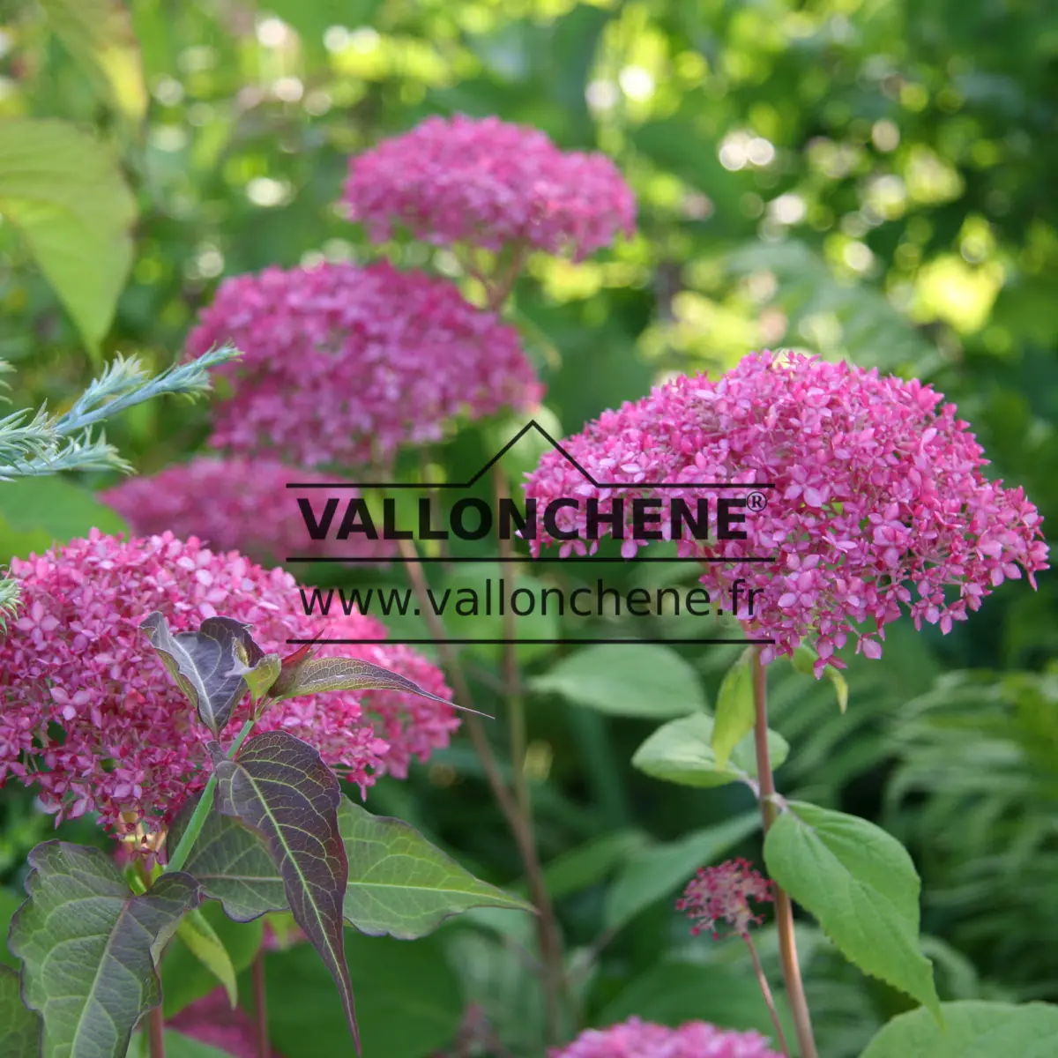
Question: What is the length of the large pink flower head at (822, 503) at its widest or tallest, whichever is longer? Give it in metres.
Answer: It comes to about 0.14 metres.

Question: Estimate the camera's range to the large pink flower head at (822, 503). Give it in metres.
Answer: 0.54 metres or so.

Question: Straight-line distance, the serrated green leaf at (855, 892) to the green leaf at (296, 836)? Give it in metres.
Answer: Somewhere around 0.17 metres.

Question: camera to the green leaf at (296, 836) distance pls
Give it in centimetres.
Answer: Approximately 51 centimetres.

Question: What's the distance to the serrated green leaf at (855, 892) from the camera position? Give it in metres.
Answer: Its depth is about 0.57 metres.

